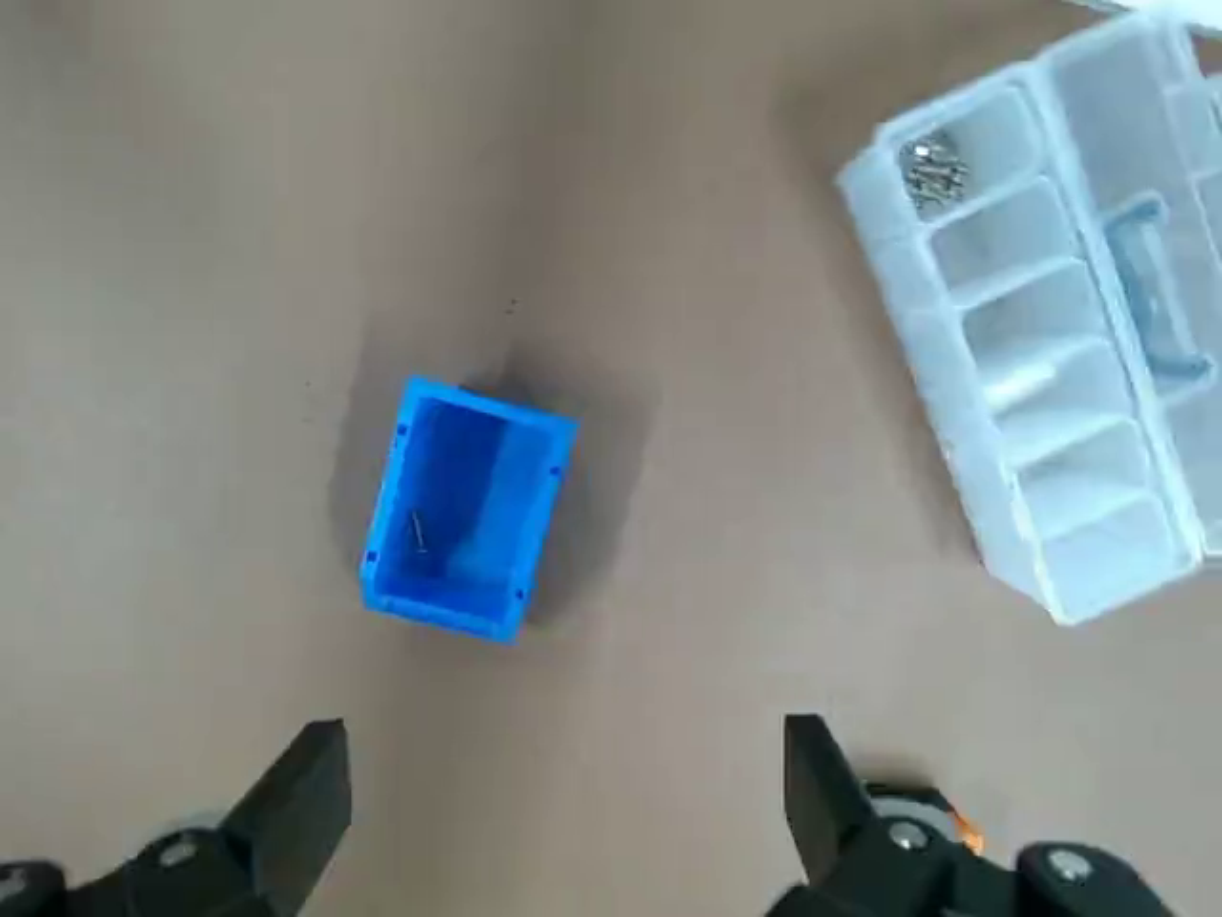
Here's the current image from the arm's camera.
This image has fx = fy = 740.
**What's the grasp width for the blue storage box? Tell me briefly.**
11.4cm, roughly.

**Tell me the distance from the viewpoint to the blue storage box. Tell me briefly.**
Looks like 57.0cm.

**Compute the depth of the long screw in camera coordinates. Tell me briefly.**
Depth: 56.1cm.

